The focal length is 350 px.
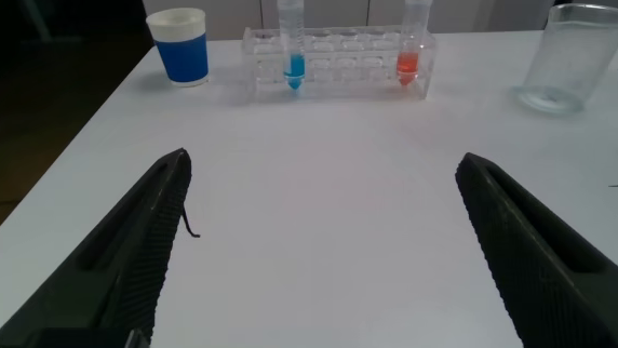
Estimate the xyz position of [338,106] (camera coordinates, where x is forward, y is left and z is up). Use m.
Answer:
(0.452, -0.038, 0.087)

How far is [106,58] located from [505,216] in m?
3.095

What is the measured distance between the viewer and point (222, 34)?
125.8 centimetres

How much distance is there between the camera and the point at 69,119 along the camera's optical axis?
76.11 inches

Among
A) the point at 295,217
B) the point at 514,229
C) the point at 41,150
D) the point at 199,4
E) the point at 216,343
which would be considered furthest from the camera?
the point at 41,150

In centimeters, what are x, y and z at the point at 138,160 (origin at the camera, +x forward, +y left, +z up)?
(36.7, 18.4, 1.5)

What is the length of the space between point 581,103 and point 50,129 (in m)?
2.273

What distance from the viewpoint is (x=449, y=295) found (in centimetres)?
25.1

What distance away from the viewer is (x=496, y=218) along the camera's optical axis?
0.095 metres

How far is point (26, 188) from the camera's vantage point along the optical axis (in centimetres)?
148.1

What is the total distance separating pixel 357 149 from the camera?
38.0cm

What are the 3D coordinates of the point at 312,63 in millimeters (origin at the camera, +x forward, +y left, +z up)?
(441, -4, 139)

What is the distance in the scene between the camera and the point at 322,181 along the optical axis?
342 mm

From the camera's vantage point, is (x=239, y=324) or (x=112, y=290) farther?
(x=239, y=324)

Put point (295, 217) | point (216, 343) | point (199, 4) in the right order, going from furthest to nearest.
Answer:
point (199, 4) → point (295, 217) → point (216, 343)

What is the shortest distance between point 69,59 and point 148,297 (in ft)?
10.531

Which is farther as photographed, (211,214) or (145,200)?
(211,214)

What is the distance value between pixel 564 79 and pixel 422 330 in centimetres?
35.6

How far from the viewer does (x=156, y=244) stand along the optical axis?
0.086 meters

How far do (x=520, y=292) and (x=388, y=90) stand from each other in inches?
16.54

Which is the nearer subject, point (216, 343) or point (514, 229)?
point (514, 229)

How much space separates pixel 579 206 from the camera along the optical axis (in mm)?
317

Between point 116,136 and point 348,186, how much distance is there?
28.0 centimetres
